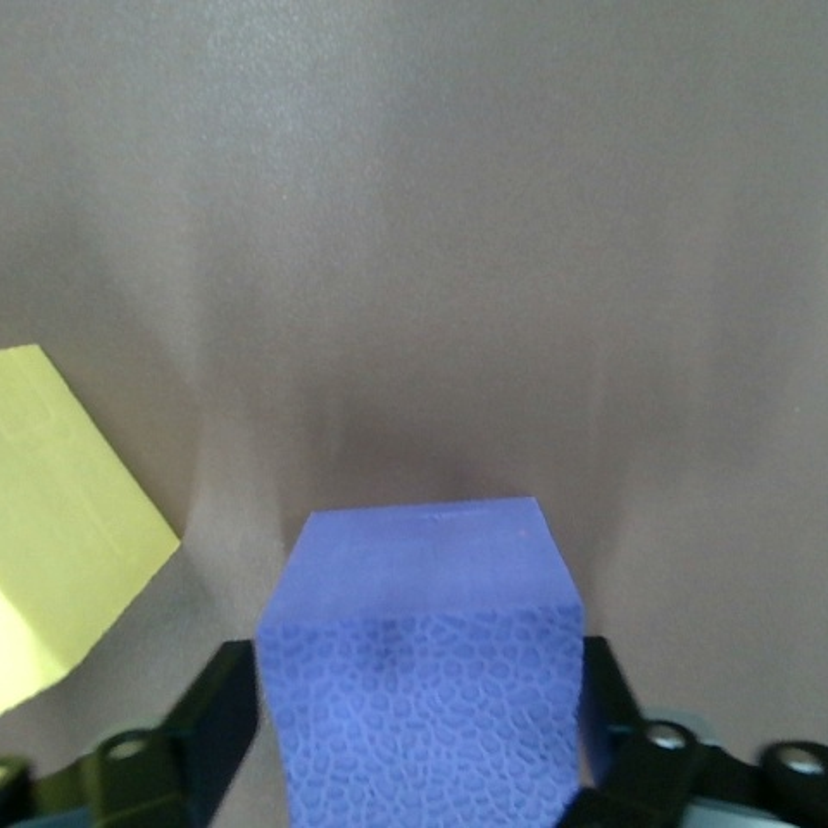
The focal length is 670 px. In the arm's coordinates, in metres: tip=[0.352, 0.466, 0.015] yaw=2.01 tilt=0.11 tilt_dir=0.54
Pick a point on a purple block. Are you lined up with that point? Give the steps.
Purple block: at (418, 664)
Where the gripper would land: (415, 659)
Gap right in the picture ≈ 0.003 m
Gap up in the picture ≈ 0.025 m
Picture right, in the arm's axes = (cos(yaw), sin(yaw)) = (cos(2.01), sin(2.01)) = (-0.425, 0.905)
Picture up, in the arm's axes = (-sin(yaw), cos(yaw)) = (-0.905, -0.425)
Move = gap right × picture right + gap up × picture up = 0.003 × (-0.425, 0.905) + 0.025 × (-0.905, -0.425) = (-0.024, -0.008) m
Goal = tip + move = (0.352, 0.466) + (-0.024, -0.008) = (0.328, 0.458) m
Length of the move = √((-0.024)² + (-0.008)²) = 0.025 m
Lined up (within 0.02 m)? 0.025 ≥ 0.02, so no
